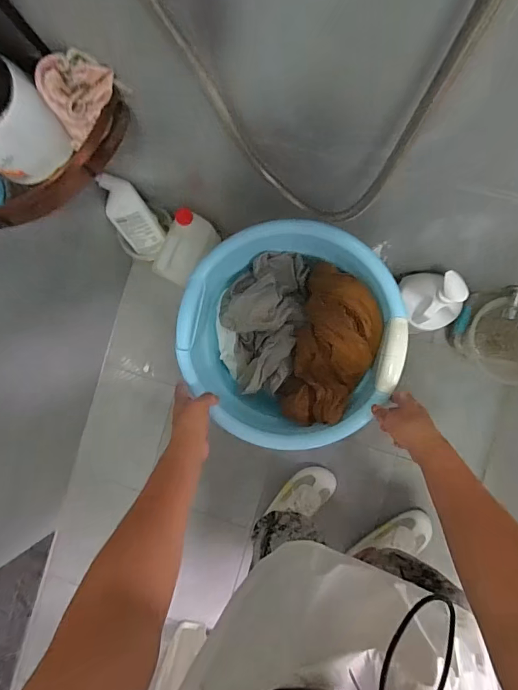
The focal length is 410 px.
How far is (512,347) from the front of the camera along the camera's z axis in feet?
2.923

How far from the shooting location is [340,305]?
64.3 cm

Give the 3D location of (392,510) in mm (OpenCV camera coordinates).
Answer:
(338, 419, 1048)

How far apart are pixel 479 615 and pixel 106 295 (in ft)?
3.127

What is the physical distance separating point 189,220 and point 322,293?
0.405m

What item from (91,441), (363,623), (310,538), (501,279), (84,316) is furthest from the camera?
(91,441)

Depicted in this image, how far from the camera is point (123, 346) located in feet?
3.754

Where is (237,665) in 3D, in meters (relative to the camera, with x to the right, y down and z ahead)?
(-0.027, 0.394, 0.507)

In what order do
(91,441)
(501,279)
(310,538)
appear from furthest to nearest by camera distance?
(91,441), (501,279), (310,538)

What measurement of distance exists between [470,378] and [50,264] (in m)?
1.019

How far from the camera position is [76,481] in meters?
1.157

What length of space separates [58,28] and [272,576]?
0.821 metres

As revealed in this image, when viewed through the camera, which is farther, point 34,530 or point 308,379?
point 34,530

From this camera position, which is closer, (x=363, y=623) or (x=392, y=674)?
(x=392, y=674)

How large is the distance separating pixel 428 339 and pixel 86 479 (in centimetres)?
103.2

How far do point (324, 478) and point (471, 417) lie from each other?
41.3 cm

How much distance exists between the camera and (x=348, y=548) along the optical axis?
102.9 centimetres

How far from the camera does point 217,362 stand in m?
0.724

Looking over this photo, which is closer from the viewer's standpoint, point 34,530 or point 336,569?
point 336,569

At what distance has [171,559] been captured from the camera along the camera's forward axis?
0.398m

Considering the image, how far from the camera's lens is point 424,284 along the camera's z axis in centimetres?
88.1

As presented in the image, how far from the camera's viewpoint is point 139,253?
3.403 feet

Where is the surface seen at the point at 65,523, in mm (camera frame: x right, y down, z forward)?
(-550, 508, 1177)
